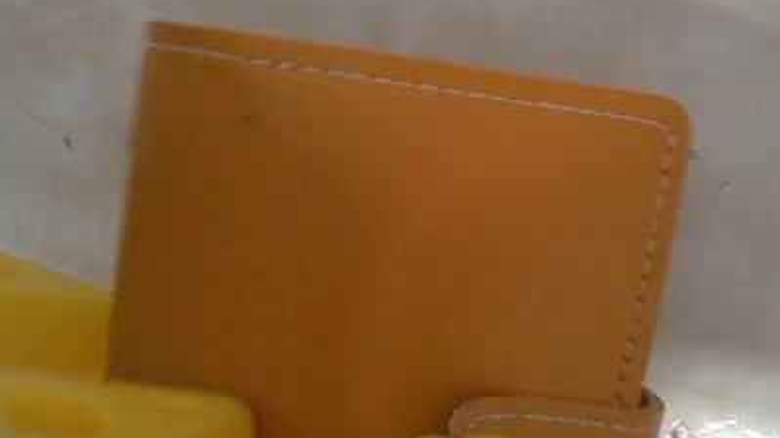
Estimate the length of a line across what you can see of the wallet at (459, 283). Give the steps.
Real size ~ 6.9 cm
Edge pixels: (122, 243), (658, 308)
Size in pixels = sqrt((658 - 122)**2 + (308 - 243)**2) = 540 px
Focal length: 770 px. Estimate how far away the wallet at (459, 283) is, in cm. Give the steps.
Depth = focal length * real size / size in pixels = 770 * 6.9 / 540 = 9.8 cm
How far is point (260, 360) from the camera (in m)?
0.10
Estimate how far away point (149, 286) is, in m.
0.10
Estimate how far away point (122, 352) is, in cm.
9.7
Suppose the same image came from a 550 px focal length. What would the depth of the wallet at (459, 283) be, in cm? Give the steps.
Depth = focal length * real size / size in pixels = 550 * 6.9 / 540 = 7.0 cm
